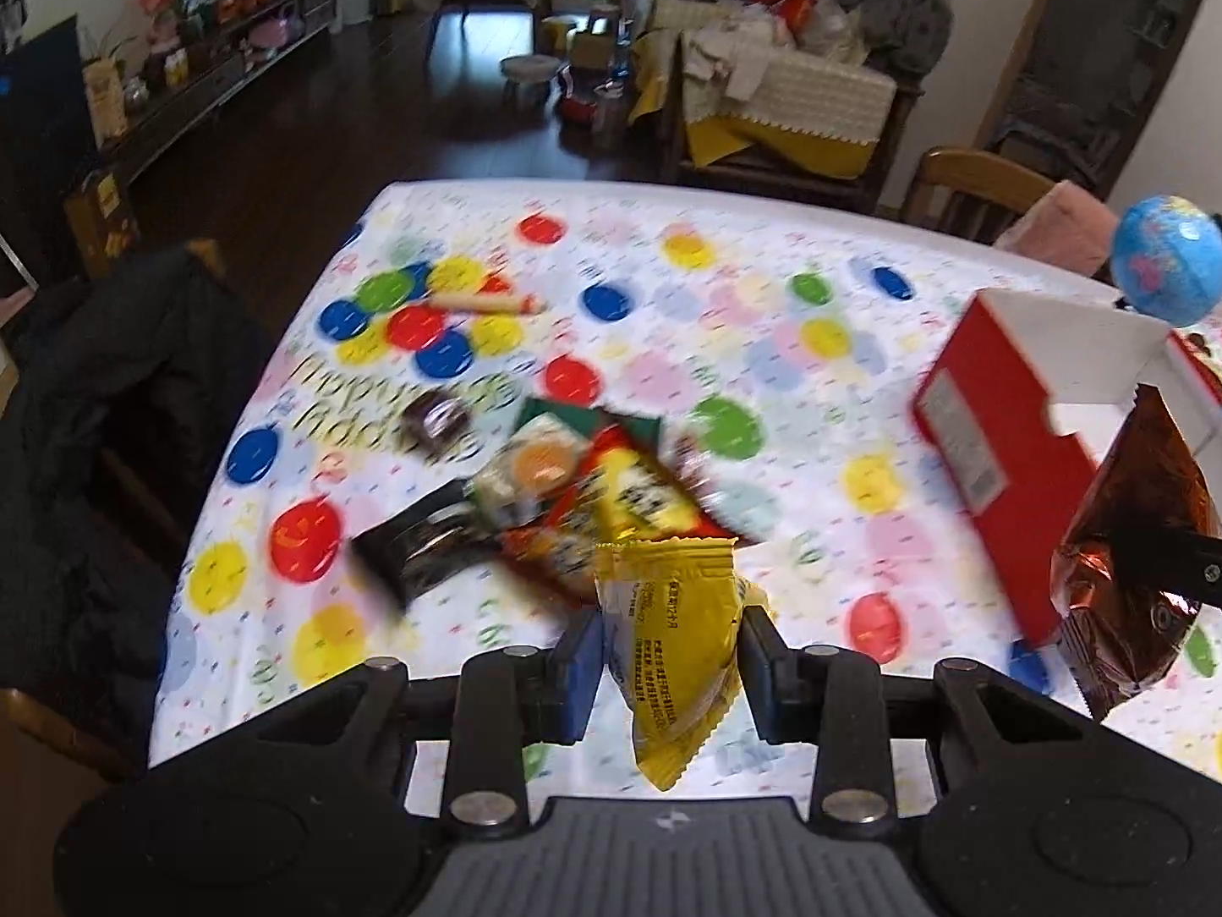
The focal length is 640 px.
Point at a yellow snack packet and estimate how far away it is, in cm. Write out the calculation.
Position in the image: (674, 599)
Edges: (672, 539), (703, 742)
Size in the image = sqrt((703 - 672)^2 + (742 - 539)^2) = 205 px
Real size ≈ 4.4 cm
Distance from the camera = focal length * real size / size in the image = 640 * 4.4 / 205 = 13.7 cm
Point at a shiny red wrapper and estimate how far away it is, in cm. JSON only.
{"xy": [1120, 637], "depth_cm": 15.9}
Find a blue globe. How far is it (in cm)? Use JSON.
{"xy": [1167, 259], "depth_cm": 43.6}
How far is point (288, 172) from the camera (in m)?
1.844
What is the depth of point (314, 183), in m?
1.816
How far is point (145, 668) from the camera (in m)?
0.285
